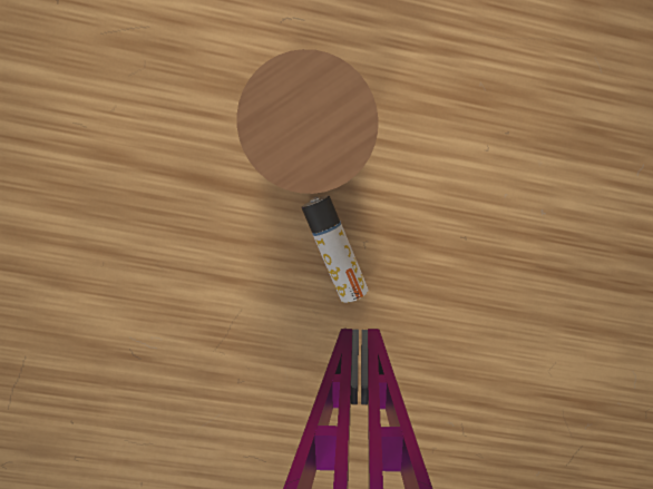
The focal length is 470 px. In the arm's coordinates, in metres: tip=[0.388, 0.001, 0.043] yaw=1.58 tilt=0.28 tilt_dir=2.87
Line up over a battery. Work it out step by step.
Battery: pixel (334, 248)
Going straight down, the gripper lands at: (348, 265)
Offset right in the picture: about -0.006 m
Offset up in the picture: about 0.008 m
Picture right, in the arm's axes = (cos(yaw), sin(yaw)) = (cos(1.58), sin(1.58)) = (-0.009, 1.000)
Picture up, in the arm's axes = (-sin(yaw), cos(yaw)) = (-1.000, -0.009)
Move = offset right * picture right + offset up * picture up = -0.006 * (-0.009, 1.000) + 0.008 * (-1.000, -0.009) = (-0.008, -0.006) m
Goal = tip + move = (0.388, 0.001) + (-0.008, -0.006) = (0.380, -0.005) m
Distance to move = sqrt((-0.008)^2 + (-0.006)^2) = 0.010 m
Lined up to begin with (within 0.02 m)? 0.010 < 0.02, so yes
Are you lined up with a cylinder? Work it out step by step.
Cylinder: pixel (306, 121)
Going straight down, the gripper lands at: (348, 265)
Offset right in the picture: about -0.016 m
Offset up in the picture: about 0.063 m
Picture right, in the arm's axes = (cos(yaw), sin(yaw)) = (cos(1.58), sin(1.58)) = (-0.009, 1.000)
Picture up, in the arm's axes = (-sin(yaw), cos(yaw)) = (-1.000, -0.009)
Move = offset right * picture right + offset up * picture up = -0.016 * (-0.009, 1.000) + 0.063 * (-1.000, -0.009) = (-0.063, -0.017) m
Goal = tip + move = (0.388, 0.001) + (-0.063, -0.017) = (0.325, -0.016) m
Distance to move = sqrt((-0.063)^2 + (-0.017)^2) = 0.065 m
Lined up (within 0.02 m)? 0.065 >= 0.02, so no
